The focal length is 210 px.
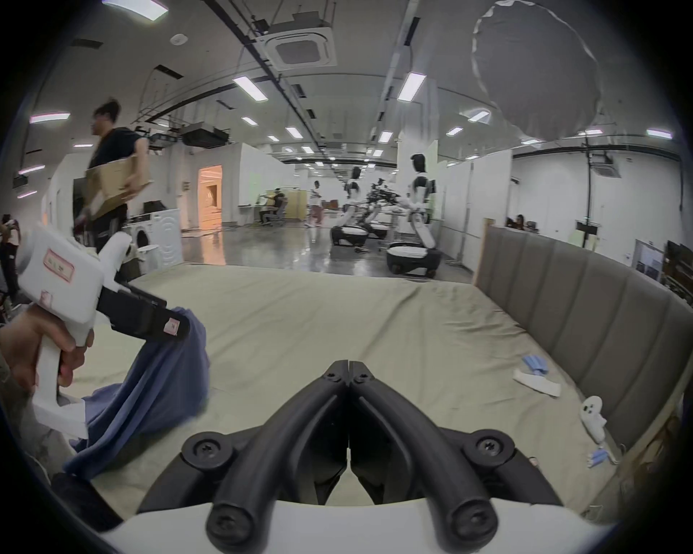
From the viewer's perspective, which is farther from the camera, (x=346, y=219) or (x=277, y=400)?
(x=346, y=219)

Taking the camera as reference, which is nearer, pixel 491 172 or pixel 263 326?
pixel 263 326

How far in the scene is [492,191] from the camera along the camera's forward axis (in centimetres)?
215.1

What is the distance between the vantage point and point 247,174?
649.2cm

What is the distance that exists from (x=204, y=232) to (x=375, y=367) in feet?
23.941

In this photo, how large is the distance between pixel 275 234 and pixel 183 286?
16.045ft

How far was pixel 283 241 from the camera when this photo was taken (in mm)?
4573

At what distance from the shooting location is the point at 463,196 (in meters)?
2.996

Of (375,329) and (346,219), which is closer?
(375,329)

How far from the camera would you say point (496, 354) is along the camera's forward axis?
46.6cm

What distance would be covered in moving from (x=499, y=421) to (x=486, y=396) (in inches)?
2.86

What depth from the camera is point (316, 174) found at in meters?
7.675

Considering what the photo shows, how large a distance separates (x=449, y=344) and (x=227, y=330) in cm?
64.8

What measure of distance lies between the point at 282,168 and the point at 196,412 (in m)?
9.200

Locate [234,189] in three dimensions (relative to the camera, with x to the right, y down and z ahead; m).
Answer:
(-4.023, -3.171, 6.256)

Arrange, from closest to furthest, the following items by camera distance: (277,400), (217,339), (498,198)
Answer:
(277,400) → (217,339) → (498,198)

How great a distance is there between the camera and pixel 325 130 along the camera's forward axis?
7.432m

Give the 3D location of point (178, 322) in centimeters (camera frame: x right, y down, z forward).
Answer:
(-21.5, 5.9, 20.3)

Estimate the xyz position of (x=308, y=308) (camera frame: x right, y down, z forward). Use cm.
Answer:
(-13.2, 11.0, 70.2)

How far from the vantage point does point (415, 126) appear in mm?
4858

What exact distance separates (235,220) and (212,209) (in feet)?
4.429

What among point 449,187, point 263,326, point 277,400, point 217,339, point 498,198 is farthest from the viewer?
point 449,187

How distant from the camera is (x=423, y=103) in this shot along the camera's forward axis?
4485mm
